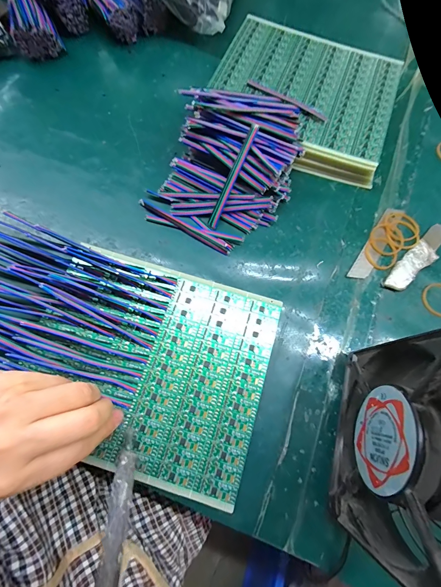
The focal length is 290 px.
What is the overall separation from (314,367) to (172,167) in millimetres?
231

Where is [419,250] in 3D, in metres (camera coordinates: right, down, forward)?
(0.194, -0.042, 0.279)

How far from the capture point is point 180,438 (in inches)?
8.70

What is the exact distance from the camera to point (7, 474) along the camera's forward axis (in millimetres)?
149

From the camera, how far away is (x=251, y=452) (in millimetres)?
220

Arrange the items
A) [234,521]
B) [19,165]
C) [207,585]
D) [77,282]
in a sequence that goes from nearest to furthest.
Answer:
[234,521] < [77,282] < [19,165] < [207,585]

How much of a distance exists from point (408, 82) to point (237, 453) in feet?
1.550

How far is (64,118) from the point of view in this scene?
0.314 m

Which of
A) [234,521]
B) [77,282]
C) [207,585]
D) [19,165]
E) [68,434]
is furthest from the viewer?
[207,585]

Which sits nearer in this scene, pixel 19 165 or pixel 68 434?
pixel 68 434

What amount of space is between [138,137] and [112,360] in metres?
0.240

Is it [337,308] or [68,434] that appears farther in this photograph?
[337,308]

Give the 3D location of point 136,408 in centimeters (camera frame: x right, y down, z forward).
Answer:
(-6.6, 9.1, 22.7)

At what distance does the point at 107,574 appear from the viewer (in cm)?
14.8

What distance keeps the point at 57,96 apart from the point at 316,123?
0.292 metres

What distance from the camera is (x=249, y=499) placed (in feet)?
0.689

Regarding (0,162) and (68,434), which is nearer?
(68,434)

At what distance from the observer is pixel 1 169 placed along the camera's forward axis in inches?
11.54

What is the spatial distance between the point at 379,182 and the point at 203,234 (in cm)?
19.9

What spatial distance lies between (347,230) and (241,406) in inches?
7.80

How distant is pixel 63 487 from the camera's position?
0.919 feet

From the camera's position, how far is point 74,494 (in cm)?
28.1

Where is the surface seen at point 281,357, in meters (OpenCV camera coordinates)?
(0.052, 0.055, 0.244)
